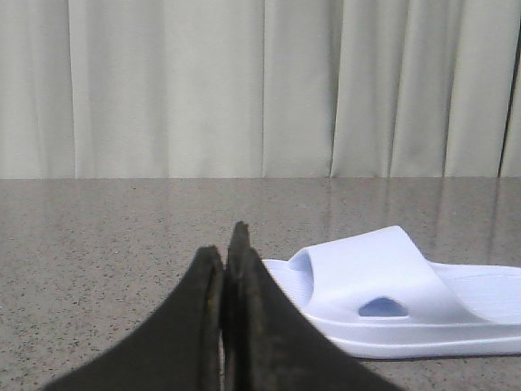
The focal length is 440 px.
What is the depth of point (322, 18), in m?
0.712
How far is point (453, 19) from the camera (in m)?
0.733
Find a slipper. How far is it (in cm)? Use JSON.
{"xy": [385, 303], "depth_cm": 29.3}
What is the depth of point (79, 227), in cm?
52.8
